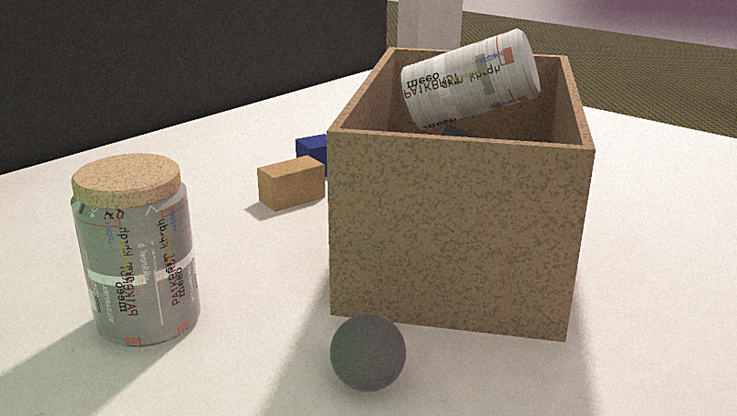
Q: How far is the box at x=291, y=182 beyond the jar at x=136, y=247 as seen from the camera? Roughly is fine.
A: Roughly 27 centimetres.
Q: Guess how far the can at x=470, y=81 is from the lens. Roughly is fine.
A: Looks like 62 centimetres.
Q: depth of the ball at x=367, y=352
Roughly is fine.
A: It's about 48 centimetres away.
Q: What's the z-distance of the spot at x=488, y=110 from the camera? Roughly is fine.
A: I'd estimate 65 centimetres.
